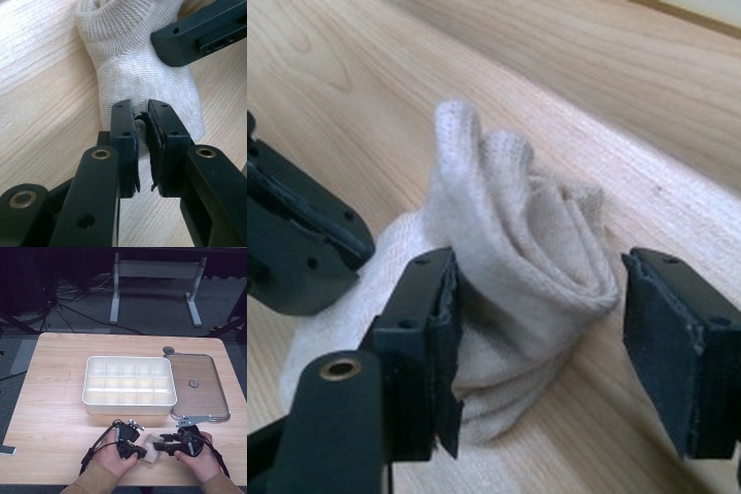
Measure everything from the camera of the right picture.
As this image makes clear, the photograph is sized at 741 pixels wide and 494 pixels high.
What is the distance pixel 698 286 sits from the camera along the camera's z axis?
0.249 feet

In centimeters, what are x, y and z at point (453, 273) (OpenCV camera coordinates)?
(-0.7, 0.5, 8.7)

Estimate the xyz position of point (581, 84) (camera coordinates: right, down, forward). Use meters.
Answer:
(0.029, -0.054, 0.155)

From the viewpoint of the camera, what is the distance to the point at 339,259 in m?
0.108

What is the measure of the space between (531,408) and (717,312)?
2.31 inches

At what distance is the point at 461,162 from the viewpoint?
3.48 inches

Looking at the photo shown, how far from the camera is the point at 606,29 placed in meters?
0.162

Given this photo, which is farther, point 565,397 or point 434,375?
point 565,397

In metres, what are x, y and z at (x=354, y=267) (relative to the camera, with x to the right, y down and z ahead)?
(-0.033, 0.005, 0.112)

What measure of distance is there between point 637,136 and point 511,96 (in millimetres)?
49

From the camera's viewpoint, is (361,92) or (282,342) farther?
(361,92)

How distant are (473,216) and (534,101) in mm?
87

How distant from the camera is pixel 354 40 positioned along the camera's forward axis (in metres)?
0.220

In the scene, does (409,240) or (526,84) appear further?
(526,84)

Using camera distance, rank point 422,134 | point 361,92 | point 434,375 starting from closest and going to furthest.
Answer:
point 434,375 → point 422,134 → point 361,92

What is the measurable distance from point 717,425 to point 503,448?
0.188 ft

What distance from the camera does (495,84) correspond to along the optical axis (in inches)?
6.71

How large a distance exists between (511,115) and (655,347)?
10.3 centimetres

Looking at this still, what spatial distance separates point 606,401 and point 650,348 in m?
0.031

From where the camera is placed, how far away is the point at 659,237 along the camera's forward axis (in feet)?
0.398

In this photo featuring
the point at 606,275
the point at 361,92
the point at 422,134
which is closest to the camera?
the point at 606,275

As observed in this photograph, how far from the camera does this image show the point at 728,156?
124 millimetres

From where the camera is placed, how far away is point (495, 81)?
0.171 meters
